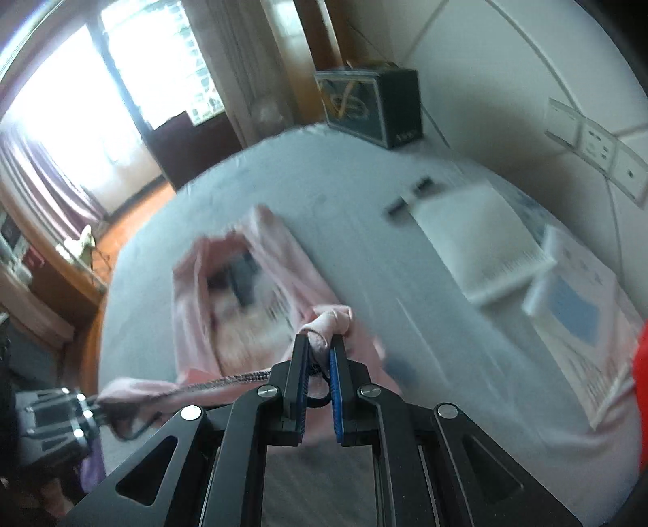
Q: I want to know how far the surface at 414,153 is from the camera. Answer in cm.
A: Around 47.3 cm.
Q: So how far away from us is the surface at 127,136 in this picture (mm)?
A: It's 2274 mm away.
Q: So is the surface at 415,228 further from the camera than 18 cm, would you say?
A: Yes.
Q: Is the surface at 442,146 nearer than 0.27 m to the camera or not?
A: No.
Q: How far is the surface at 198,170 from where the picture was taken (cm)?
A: The camera is 150.6 cm from the surface at 198,170.
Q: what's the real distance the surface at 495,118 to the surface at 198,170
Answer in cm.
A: Around 174.0 cm.
